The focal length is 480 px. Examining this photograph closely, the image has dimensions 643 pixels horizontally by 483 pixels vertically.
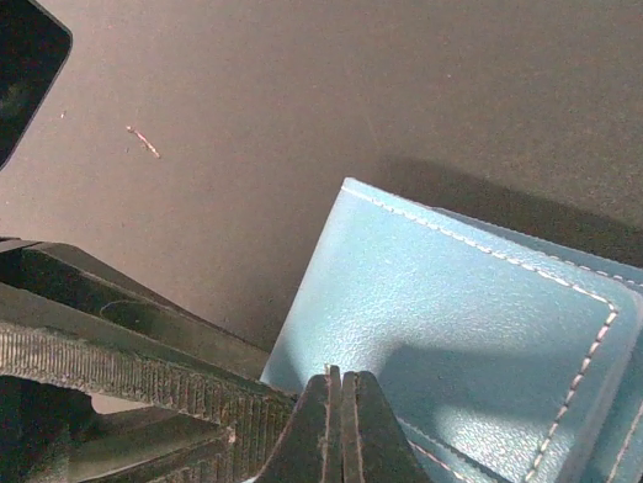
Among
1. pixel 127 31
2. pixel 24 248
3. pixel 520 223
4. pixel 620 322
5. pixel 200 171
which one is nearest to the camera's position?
pixel 620 322

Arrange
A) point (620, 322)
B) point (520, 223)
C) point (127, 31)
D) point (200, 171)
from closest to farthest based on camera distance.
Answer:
point (620, 322) → point (520, 223) → point (200, 171) → point (127, 31)

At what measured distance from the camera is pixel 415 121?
12.7 centimetres

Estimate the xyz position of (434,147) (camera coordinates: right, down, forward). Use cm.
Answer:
(2.9, -2.4, 12.2)

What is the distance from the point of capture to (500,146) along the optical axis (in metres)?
0.111

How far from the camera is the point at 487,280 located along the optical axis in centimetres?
8.9

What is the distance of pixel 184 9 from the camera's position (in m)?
0.227

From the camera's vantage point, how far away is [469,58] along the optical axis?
4.76 inches

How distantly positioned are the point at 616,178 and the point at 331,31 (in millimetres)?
100

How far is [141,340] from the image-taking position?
3.96 inches

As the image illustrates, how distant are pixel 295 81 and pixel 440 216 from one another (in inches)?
3.49

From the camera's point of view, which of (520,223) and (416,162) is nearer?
(520,223)

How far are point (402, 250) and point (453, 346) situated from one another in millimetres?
22

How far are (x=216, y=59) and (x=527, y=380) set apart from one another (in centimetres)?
17.1

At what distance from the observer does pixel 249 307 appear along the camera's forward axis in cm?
15.3

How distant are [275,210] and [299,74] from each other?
0.156 ft

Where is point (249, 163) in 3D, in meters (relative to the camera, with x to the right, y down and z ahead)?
(-0.025, -0.027, 0.169)

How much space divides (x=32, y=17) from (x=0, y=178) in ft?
0.979

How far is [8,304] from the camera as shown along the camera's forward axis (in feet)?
0.296

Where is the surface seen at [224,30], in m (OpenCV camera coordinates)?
(-0.040, -0.088, 0.199)

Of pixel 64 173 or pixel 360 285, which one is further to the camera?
pixel 64 173

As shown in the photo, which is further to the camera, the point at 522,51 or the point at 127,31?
the point at 127,31

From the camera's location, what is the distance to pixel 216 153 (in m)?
0.183
